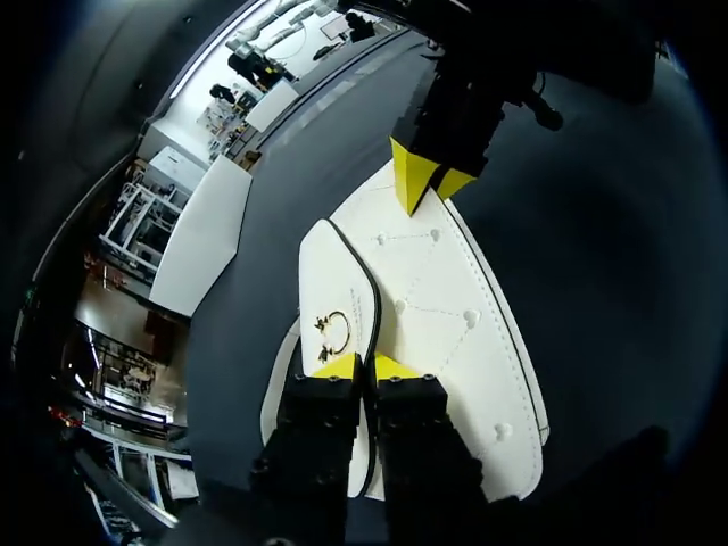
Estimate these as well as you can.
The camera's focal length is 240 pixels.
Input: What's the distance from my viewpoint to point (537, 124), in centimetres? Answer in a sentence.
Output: The distance from the camera to point (537, 124) is 16.6 centimetres.
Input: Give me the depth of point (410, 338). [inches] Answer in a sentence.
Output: From the viewpoint of this photo, point (410, 338) is 4.4 inches away.
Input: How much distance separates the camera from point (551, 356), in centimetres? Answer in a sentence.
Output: The distance between the lens and point (551, 356) is 10.7 centimetres.
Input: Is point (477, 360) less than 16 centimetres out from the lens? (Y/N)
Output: Y
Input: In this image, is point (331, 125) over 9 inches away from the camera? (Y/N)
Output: Y
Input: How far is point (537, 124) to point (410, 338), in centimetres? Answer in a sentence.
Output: The straight-line distance between point (537, 124) and point (410, 338) is 24.9 centimetres.
